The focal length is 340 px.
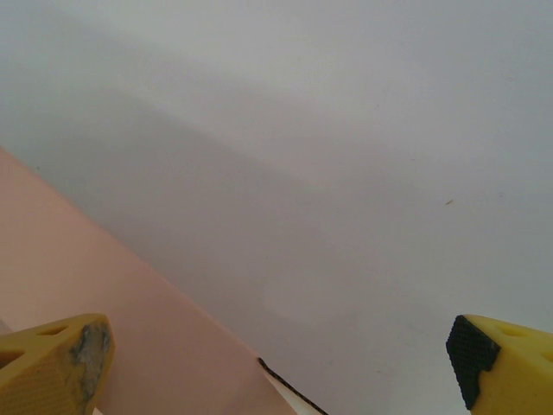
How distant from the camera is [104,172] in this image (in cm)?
23.3

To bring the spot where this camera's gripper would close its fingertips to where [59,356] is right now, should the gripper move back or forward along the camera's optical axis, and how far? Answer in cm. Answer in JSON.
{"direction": "back", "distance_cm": 1.9}

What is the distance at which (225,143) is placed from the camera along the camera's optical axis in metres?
0.24

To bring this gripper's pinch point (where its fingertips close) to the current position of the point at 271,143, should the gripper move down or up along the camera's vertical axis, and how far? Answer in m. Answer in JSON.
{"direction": "up", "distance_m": 0.080}

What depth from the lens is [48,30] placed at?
262mm

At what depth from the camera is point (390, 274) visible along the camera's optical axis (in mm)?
215

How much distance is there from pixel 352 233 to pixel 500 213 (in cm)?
10.2

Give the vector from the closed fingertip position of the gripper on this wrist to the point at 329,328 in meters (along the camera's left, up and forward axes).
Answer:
(-0.031, -0.039, 0.114)

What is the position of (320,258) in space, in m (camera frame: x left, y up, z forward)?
(-0.027, -0.033, 0.218)

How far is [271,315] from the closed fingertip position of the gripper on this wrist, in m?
0.12

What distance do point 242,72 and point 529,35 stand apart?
0.737ft

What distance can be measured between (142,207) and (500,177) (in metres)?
0.25

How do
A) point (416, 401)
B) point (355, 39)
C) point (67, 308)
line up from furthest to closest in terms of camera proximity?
1. point (355, 39)
2. point (416, 401)
3. point (67, 308)

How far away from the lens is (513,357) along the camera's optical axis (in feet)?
0.23

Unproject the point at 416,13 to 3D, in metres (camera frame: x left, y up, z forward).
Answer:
(-0.109, 0.154, 0.265)

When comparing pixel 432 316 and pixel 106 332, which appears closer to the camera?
pixel 106 332

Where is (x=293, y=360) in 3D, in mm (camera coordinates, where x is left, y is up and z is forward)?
(-9, -92, 203)

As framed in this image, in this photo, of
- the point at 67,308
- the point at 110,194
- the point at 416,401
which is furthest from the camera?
the point at 110,194

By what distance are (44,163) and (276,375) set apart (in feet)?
0.70

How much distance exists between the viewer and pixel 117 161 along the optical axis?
23.5 cm

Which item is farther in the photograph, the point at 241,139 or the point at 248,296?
the point at 241,139

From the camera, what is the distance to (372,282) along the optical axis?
21.4 cm

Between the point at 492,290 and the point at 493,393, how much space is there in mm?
162

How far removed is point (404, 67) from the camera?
25.3cm

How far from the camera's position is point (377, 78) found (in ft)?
0.82

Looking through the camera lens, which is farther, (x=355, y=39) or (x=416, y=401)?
(x=355, y=39)

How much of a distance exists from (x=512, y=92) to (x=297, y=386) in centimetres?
25.6
